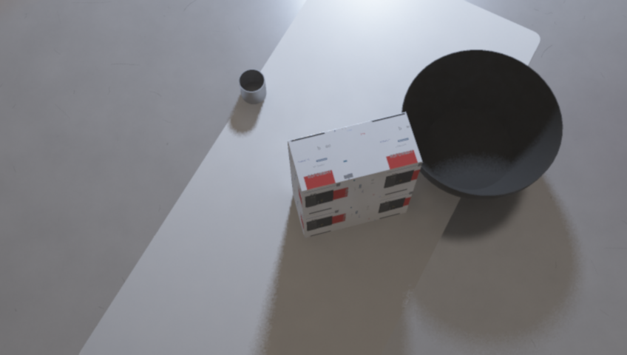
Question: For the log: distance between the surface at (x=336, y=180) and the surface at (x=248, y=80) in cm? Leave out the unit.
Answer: 29

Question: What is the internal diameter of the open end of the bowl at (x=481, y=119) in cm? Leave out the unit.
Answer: 20

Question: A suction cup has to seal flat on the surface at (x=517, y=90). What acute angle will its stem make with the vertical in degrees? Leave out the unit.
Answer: 66

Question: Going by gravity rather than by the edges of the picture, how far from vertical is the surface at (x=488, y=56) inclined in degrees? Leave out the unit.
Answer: 7

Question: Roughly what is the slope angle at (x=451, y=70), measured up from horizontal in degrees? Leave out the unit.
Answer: 71

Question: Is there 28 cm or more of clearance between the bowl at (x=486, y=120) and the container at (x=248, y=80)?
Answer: no

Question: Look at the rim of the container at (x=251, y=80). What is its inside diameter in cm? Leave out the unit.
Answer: 3

